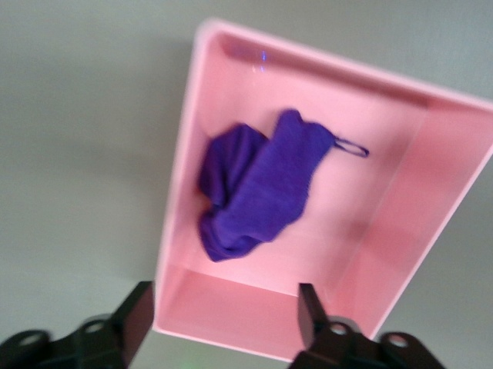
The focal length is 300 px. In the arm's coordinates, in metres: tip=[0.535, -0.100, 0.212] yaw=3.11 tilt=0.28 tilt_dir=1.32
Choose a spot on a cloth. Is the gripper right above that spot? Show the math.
Cloth: at (258, 184)
Spot straight below the gripper: (245, 186)
Gap right in the picture ≈ 0.014 m
Gap up in the picture ≈ -0.001 m
Picture right, in the arm's axes = (cos(yaw), sin(yaw)) = (cos(3.11), sin(3.11)) = (-1.000, 0.032)
Picture up, in the arm's axes = (-sin(yaw), cos(yaw)) = (-0.032, -1.000)
Move = gap right · picture right + gap up · picture up = 0.014 · (-1.000, 0.032) + (-0.001) · (-0.032, -1.000) = (-0.014, 0.001) m
Goal = tip + move = (0.535, -0.100) + (-0.014, 0.001) = (0.521, -0.099) m
Distance to move = √((-0.014)² + 0.001²) = 0.014 m
Lined up (within 0.02 m)? 0.014 < 0.02, so yes
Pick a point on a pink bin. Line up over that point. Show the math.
Pink bin: at (370, 231)
Spot straight below the gripper: (245, 186)
Gap right in the picture ≈ 0.155 m
Gap up in the picture ≈ -0.081 m
Picture right, in the arm's axes = (cos(yaw), sin(yaw)) = (cos(3.11), sin(3.11)) = (-1.000, 0.032)
Picture up, in the arm's axes = (-sin(yaw), cos(yaw)) = (-0.032, -1.000)
Move = gap right · picture right + gap up · picture up = 0.155 · (-1.000, 0.032) + (-0.081) · (-0.032, -1.000) = (-0.152, 0.086) m
Goal = tip + move = (0.535, -0.100) + (-0.152, 0.086) = (0.383, -0.014) m
Distance to move = √((-0.152)² + 0.086²) = 0.175 m
Lined up before moving (within 0.02 m)? 0.175 ≥ 0.02, so no
